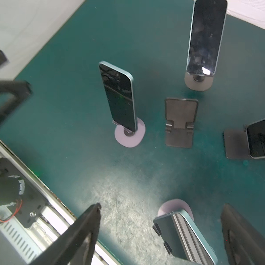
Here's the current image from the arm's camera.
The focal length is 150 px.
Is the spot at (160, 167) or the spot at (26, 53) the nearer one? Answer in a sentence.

Comparing how far the spot at (160, 167) and the spot at (26, 53) are from the camera, the nearer is the spot at (160, 167).

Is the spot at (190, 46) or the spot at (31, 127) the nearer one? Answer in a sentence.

Comparing how far the spot at (190, 46) and the spot at (31, 127) are from the camera, the nearer is the spot at (190, 46).

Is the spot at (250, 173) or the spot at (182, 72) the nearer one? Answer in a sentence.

Comparing how far the spot at (250, 173) and the spot at (182, 72) are from the camera, the nearer is the spot at (250, 173).

